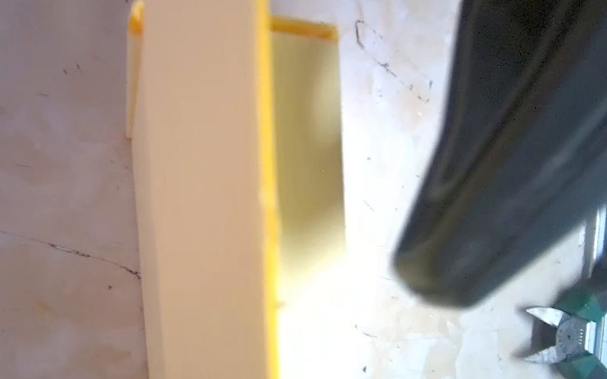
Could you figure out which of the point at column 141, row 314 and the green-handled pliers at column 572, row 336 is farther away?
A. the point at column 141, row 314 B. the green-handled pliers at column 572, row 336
B
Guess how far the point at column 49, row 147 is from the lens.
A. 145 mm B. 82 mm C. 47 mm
A
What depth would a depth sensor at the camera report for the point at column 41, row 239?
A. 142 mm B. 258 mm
A
